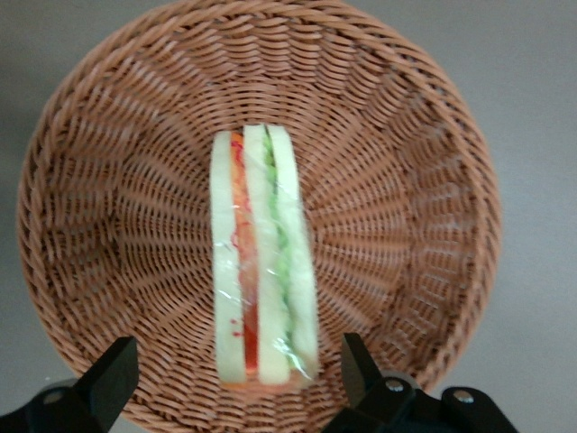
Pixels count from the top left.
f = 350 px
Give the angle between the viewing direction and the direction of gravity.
9°.
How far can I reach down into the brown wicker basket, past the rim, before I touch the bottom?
4.7cm.
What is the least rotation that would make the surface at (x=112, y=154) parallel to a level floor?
55°.
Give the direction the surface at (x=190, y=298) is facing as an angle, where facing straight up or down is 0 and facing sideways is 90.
1°.
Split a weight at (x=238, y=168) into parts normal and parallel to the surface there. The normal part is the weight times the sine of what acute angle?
47°.
